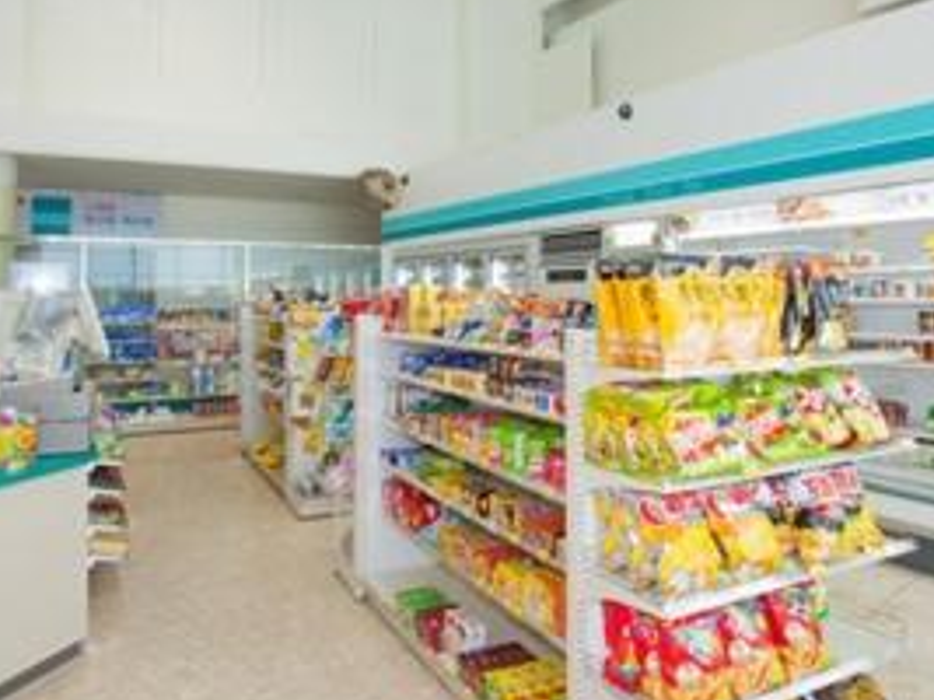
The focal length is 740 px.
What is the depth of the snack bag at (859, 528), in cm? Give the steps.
Endpoints: (862, 496), (861, 555)
True size ≈ 17.7 cm
Apparent size = √((862 - 861)² + (555 - 496)²) = 59 px
Depth = focal length · true size / apparent size = 740 · 17.7 / 59 = 222.0 cm
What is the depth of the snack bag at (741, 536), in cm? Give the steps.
Endpoints: (730, 485), (763, 576)
True size ≈ 26.7 cm
Apparent size = √((763 - 730)² + (576 - 485)²) = 97 px
Depth = focal length · true size / apparent size = 740 · 26.7 / 97 = 203.7 cm
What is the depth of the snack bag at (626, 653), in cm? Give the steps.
Endpoints: (629, 605), (629, 694)
True size ≈ 24.6 cm
Apparent size = 694 - 605 = 89 px
Depth = focal length · true size / apparent size = 740 · 24.6 / 89 = 204.5 cm
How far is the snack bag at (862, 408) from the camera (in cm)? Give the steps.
Endpoints: (836, 370), (875, 445)
True size ≈ 26.2 cm
Apparent size = √((875 - 836)² + (445 - 370)²) = 85 px
Depth = focal length · true size / apparent size = 740 · 26.2 / 85 = 228.1 cm
